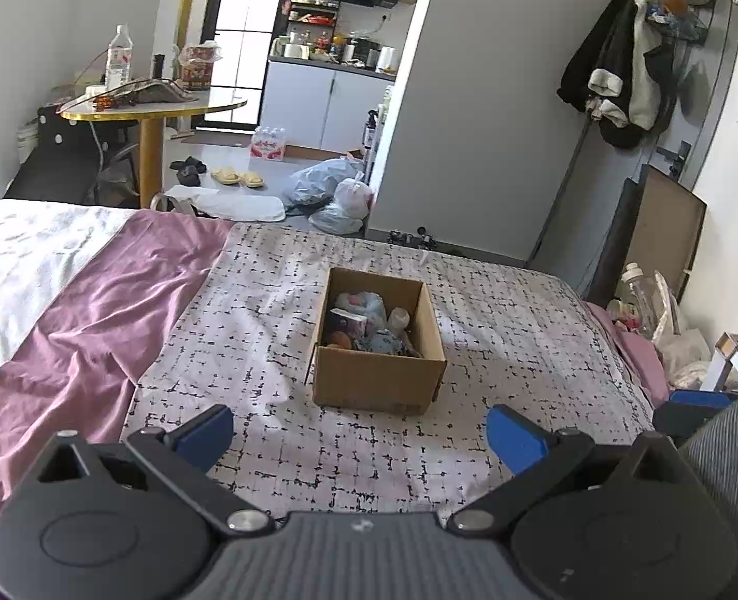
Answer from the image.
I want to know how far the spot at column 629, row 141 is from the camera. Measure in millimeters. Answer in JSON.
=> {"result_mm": 1238}
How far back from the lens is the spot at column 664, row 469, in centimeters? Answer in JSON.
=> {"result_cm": 6.7}
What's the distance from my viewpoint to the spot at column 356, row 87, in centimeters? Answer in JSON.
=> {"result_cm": 255.3}
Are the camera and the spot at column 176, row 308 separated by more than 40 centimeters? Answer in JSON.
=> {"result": true}
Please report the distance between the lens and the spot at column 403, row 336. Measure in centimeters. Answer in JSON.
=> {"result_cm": 60.7}
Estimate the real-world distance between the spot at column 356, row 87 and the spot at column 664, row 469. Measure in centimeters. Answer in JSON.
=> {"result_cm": 296.8}
